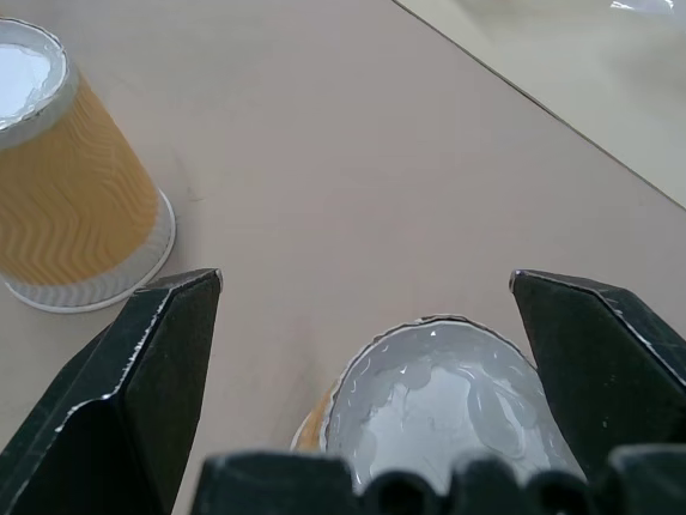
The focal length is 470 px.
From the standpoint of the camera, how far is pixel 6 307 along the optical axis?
7.51 inches

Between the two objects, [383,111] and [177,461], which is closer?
[177,461]

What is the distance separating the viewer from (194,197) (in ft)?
0.747

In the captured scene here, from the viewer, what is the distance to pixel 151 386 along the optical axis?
6.3 cm

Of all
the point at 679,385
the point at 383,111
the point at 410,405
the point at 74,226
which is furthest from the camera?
the point at 383,111

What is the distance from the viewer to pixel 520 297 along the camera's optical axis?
11.0 cm

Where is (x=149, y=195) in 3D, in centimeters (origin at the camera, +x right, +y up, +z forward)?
(-8.0, 2.5, 19.3)

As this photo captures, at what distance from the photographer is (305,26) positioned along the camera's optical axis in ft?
1.020

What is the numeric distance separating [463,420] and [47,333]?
0.550ft

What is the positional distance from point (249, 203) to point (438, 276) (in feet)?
0.314

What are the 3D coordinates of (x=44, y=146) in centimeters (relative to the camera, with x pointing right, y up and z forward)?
(-9.1, 3.4, 14.1)

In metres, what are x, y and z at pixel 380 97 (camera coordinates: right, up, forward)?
(0.022, 0.094, 0.278)

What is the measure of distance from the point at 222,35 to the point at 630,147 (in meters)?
0.255

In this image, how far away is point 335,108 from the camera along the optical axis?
0.270 m

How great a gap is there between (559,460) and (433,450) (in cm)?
2.5

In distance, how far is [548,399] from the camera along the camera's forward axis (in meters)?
0.100

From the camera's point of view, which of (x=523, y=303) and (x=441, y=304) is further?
(x=441, y=304)

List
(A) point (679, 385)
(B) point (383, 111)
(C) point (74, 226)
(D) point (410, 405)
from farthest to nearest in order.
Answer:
(B) point (383, 111), (C) point (74, 226), (D) point (410, 405), (A) point (679, 385)

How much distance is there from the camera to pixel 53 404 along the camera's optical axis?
5.6 cm

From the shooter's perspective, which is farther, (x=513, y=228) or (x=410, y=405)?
(x=513, y=228)

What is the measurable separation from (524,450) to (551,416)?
0.033 feet

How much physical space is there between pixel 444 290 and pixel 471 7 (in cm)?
21.8

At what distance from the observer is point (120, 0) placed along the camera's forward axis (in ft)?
1.023
